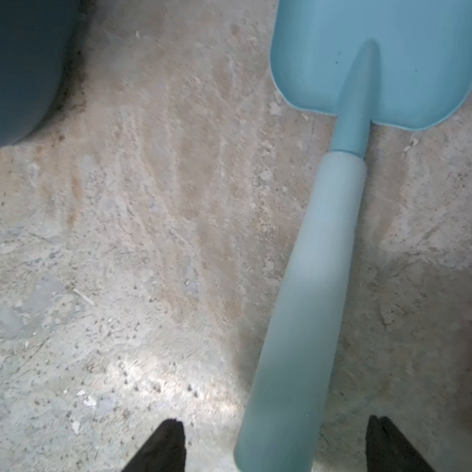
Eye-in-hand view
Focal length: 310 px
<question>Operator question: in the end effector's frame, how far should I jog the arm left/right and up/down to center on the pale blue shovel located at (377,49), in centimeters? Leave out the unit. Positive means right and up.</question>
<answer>(+3.8, +10.0)</answer>
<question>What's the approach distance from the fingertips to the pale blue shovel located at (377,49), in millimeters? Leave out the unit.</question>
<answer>70</answer>
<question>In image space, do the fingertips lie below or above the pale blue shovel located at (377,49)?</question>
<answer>below</answer>
